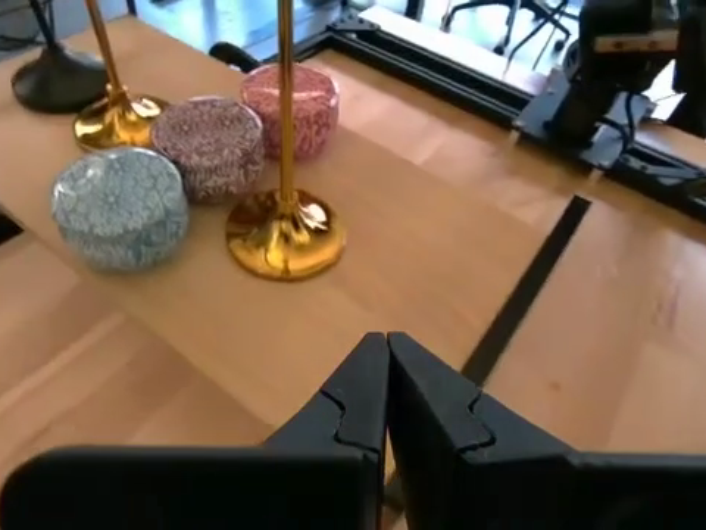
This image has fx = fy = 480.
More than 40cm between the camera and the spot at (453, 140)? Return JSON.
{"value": true}

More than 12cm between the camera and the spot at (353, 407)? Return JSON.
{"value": false}

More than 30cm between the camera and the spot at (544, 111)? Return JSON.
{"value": true}

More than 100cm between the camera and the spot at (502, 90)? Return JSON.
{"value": false}

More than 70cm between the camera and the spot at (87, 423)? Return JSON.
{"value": false}

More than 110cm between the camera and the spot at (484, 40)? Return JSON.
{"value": true}

